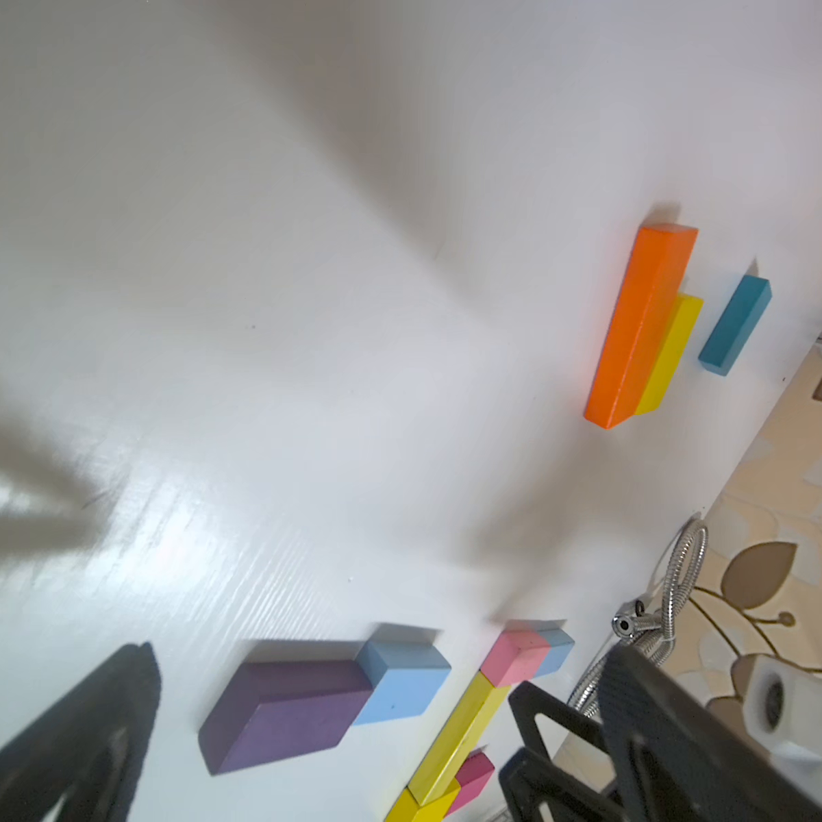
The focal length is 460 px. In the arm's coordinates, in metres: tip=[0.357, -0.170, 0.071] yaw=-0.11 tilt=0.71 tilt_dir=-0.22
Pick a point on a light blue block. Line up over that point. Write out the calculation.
Light blue block: at (405, 669)
Spot straight below the gripper: (258, 521)
Error right in the image: about 0.047 m
Error up in the image: about -0.100 m
Image right, in the arm's axes = (cos(yaw), sin(yaw)) = (cos(-0.11), sin(-0.11)) = (0.994, -0.110)
Image up, in the arm's axes = (-sin(yaw), cos(yaw)) = (0.110, 0.994)
Move = error right * image right + error up * image up = 0.047 * (0.994, -0.110) + (-0.100) * (0.110, 0.994) = (0.036, -0.105) m
Target = tip + move = (0.357, -0.170) + (0.036, -0.105) = (0.393, -0.275) m
Distance to move = sqrt(0.036^2 + (-0.105)^2) = 0.111 m
Lined up to begin with (within 0.02 m)? 0.111 >= 0.02, so no
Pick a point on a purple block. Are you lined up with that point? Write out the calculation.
Purple block: at (287, 709)
Spot straight below the gripper: (258, 521)
Error right in the image: about -0.007 m, after correcting for the viewing angle (in raw pixels, the point is right of the landing spot)
Error up in the image: about -0.065 m
Image right, in the arm's axes = (cos(yaw), sin(yaw)) = (cos(-0.11), sin(-0.11)) = (0.994, -0.110)
Image up, in the arm's axes = (-sin(yaw), cos(yaw)) = (0.110, 0.994)
Move = error right * image right + error up * image up = -0.007 * (0.994, -0.110) + (-0.065) * (0.110, 0.994) = (-0.014, -0.064) m
Target = tip + move = (0.357, -0.170) + (-0.014, -0.064) = (0.343, -0.234) m
Distance to move = sqrt((-0.014)^2 + (-0.064)^2) = 0.066 m
Lined up (within 0.02 m)? 0.066 >= 0.02, so no
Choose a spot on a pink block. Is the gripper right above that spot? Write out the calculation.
Pink block: at (515, 657)
Spot straight below the gripper: (258, 521)
Error right in the image: about 0.140 m
Error up in the image: about -0.184 m
Image right, in the arm's axes = (cos(yaw), sin(yaw)) = (cos(-0.11), sin(-0.11)) = (0.994, -0.110)
Image up, in the arm's axes = (-sin(yaw), cos(yaw)) = (0.110, 0.994)
Move = error right * image right + error up * image up = 0.140 * (0.994, -0.110) + (-0.184) * (0.110, 0.994) = (0.119, -0.198) m
Target = tip + move = (0.357, -0.170) + (0.119, -0.198) = (0.476, -0.368) m
Distance to move = sqrt(0.119^2 + (-0.198)^2) = 0.231 m
Lined up (within 0.02 m)? 0.231 >= 0.02, so no
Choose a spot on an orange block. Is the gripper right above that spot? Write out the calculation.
Orange block: at (662, 252)
Spot straight below the gripper: (258, 521)
Error right in the image: about 0.183 m
Error up in the image: about 0.044 m
Image right, in the arm's axes = (cos(yaw), sin(yaw)) = (cos(-0.11), sin(-0.11)) = (0.994, -0.110)
Image up, in the arm's axes = (-sin(yaw), cos(yaw)) = (0.110, 0.994)
Move = error right * image right + error up * image up = 0.183 * (0.994, -0.110) + 0.044 * (0.110, 0.994) = (0.187, 0.024) m
Target = tip + move = (0.357, -0.170) + (0.187, 0.024) = (0.544, -0.146) m
Distance to move = sqrt(0.187^2 + 0.024^2) = 0.189 m
Lined up (within 0.02 m)? 0.189 >= 0.02, so no
